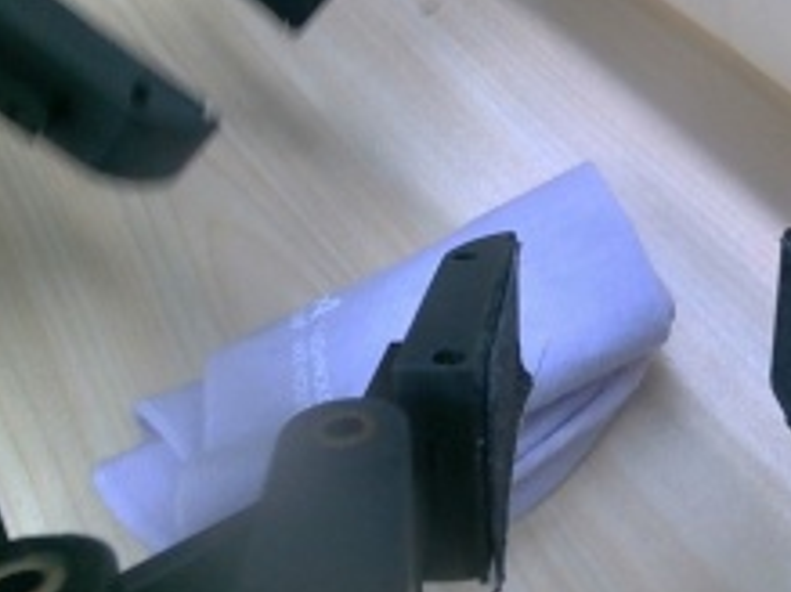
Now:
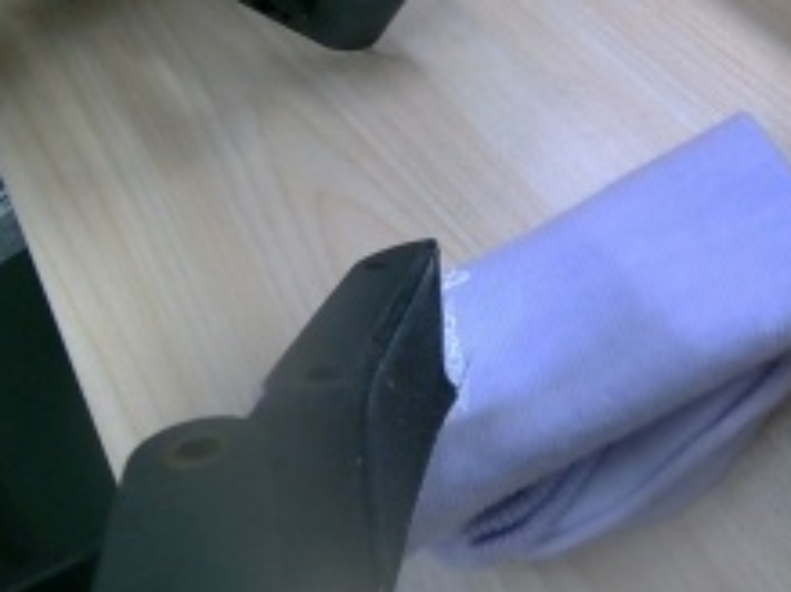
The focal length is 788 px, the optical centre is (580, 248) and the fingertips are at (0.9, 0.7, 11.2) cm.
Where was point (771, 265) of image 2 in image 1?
[599, 297]
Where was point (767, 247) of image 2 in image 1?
[597, 282]
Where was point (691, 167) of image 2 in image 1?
[541, 209]
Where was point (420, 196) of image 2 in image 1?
[306, 226]
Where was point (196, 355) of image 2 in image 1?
[83, 372]
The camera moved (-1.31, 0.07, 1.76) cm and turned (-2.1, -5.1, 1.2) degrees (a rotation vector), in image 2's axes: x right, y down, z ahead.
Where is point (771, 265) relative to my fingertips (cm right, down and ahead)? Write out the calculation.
In image 1: (599, 297)
Lens distortion: small
Without the rotation = (599, 297) rotated by (2.1, 5.1, -1.2) degrees = (670, 267)
Parallax in x = 670 - 771 = -101 px
Pixels from centre = 670 - 580 = 90 px
Depth = (focal length * move right - pixels from centre * move ahead) / parallax = (788 * (-1.31) - 90 * 1.76) / (-101) = (-1032.28 - 158.4) / (-101) = -1190.68 / (-101) = 11.8 cm
Right of the camera = (x - centre x) * depth / focal length = (771 - 580) * 11.8 / 788 = 2.9 cm
Down from the camera = (y - centre y) * depth / focal length = (265 - 248) * 11.8 / 788 = 0.3 cm
Offset = (right, down, depth) - fingertips = (2.9, 0.3, 11.8) - (0.9, 0.7, 11.2) = (2.0, -0.4, 0.6) cm
Would closing now pinch that exact spot? maybe
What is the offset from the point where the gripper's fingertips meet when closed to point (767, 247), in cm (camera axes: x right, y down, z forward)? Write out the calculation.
In image 1: (597, 282)
Lens distortion: small
Without the rotation = (597, 282) rotated by (2.1, 5.1, -1.2) degrees = (668, 252)
Parallax in x = 668 - 767 = -99 px
Pixels from centre = 668 - 580 = 88 px
Depth = (focal length * move right - pixels from centre * move ahead) / parallax = (788 * (-1.31) - 88 * 1.76) / (-99) = (-1032.28 - 154.88) / (-99) = -1187.16 / (-99) = 12.0 cm
Right of the camera = (x - centre x) * depth / focal length = (767 - 580) * 12.0 / 788 = 2.8 cm
Down from the camera = (y - centre y) * depth / focal length = (247 - 248) * 12.0 / 788 = 0.0 cm
Offset = (right, down, depth) - fingertips = (2.8, 0.0, 12.0) - (0.9, 0.7, 11.2) = (1.9, -0.7, 0.8) cm
Would closing now pinch that exact spot? maybe
